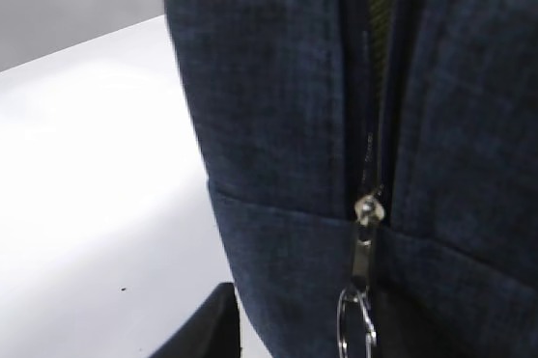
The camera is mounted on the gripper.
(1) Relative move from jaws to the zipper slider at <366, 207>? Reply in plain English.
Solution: For the tool tip to get to the zipper slider at <366, 207>, move it 0.5 inches right, 1.3 inches up and 0.3 inches back.
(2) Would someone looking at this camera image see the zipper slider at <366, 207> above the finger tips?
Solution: Yes.
